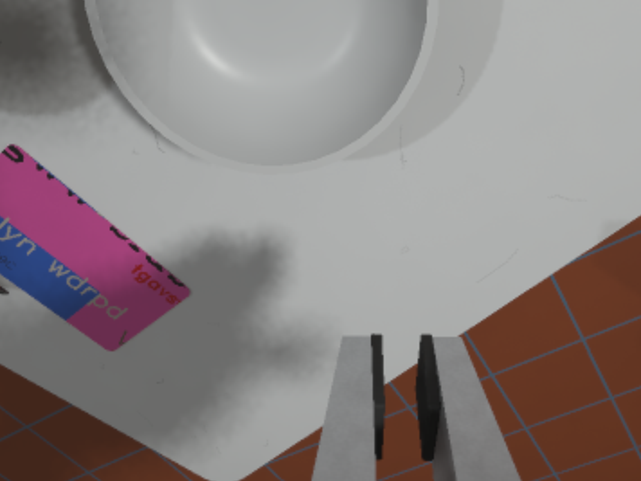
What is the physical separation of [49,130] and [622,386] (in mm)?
265

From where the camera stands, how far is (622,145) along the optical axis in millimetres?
222

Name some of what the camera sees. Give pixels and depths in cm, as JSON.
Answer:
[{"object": "card", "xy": [60, 251], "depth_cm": 25.2}]

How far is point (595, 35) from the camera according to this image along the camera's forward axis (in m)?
0.203

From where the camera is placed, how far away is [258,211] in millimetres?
240

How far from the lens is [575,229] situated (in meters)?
0.240

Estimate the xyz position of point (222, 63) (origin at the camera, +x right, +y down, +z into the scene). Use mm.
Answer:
(-31, -55, 206)

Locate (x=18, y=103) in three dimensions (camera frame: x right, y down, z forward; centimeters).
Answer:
(-10.2, -4.6, 22.1)

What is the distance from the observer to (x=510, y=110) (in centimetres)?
21.6

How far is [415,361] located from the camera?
0.917ft

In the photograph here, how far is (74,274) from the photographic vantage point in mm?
258

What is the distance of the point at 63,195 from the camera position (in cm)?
23.8
